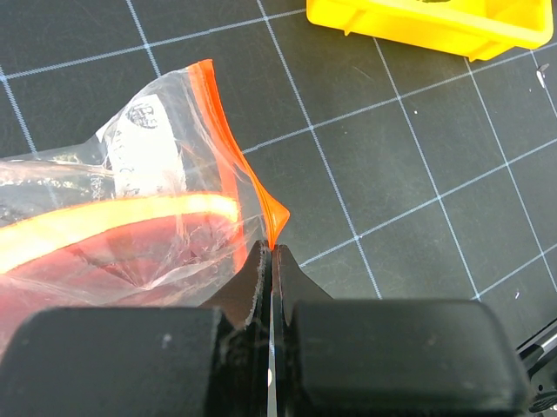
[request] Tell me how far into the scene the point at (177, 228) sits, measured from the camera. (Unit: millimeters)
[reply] ~223 millimeters.
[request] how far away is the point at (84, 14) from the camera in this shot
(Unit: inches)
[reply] ~10.3 inches.
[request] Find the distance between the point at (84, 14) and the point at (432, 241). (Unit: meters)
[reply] ~0.361 meters.
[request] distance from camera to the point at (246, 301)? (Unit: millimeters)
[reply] ~85 millimeters.
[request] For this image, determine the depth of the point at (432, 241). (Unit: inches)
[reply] ~13.2 inches.
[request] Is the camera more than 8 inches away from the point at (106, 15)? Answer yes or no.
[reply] Yes.
